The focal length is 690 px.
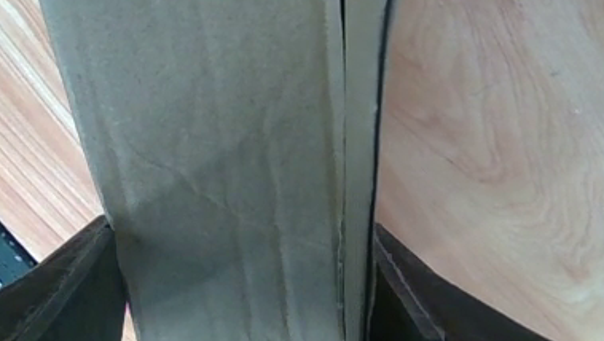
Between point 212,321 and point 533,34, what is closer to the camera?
point 212,321

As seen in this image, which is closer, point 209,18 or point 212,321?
point 209,18

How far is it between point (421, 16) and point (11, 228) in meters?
0.173

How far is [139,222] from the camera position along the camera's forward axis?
0.422ft

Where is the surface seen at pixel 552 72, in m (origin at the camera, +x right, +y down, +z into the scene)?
(0.076, -0.030, 0.216)

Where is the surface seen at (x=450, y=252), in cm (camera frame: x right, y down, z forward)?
(5.1, 2.9, 24.8)

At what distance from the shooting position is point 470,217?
0.791 ft

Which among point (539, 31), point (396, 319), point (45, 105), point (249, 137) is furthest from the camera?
point (45, 105)

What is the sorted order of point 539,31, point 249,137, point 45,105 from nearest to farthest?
point 249,137 → point 539,31 → point 45,105

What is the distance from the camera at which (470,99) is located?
0.222 metres

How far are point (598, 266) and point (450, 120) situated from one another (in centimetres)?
7.5

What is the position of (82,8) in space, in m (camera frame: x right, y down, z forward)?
(-0.036, -0.026, 0.108)

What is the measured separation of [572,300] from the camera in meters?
0.252

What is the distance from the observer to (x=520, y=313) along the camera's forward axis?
0.257 m

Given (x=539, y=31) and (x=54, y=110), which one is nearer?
(x=539, y=31)

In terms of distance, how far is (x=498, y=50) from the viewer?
0.214 meters

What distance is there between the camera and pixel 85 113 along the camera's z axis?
0.117 metres

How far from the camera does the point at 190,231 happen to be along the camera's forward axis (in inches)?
5.13

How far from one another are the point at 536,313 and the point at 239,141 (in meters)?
0.174

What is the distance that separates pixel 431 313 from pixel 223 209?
0.162 feet

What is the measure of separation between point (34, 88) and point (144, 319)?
0.126 meters

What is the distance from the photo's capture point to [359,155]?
0.121 meters

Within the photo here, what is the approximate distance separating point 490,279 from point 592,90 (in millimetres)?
75
